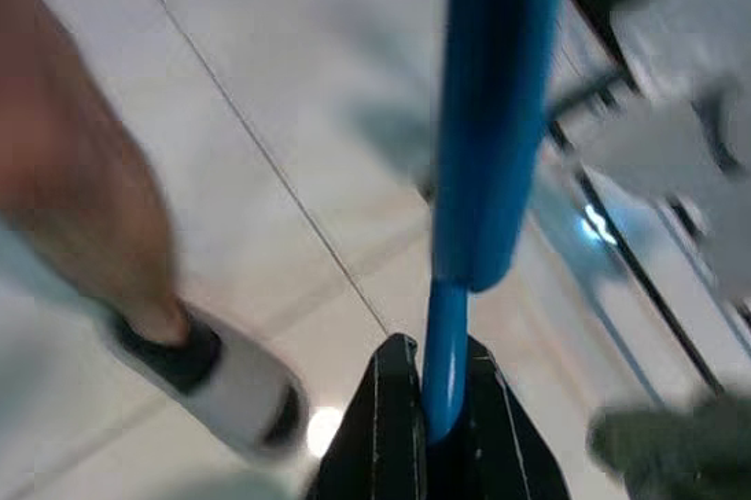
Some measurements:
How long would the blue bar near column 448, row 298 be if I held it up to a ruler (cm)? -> My estimate is 2.4 cm.
